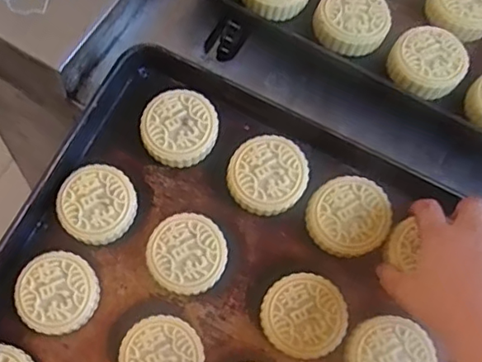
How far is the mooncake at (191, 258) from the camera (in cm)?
50.1
